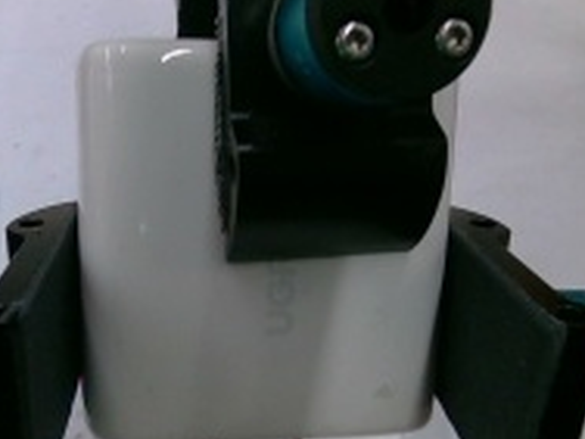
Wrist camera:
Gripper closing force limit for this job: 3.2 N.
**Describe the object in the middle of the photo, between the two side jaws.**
It is a glossy, box-shaped object with rounded corners and faint lettering, possibly a charger.

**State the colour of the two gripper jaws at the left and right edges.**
The gripper jaws are black.

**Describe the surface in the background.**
A plain, pale whitish surface.

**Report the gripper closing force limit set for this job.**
The gripper closing force limit is 3.2 N.

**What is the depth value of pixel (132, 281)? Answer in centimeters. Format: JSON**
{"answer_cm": 8.9}

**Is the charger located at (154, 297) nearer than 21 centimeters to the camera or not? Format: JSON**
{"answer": true}

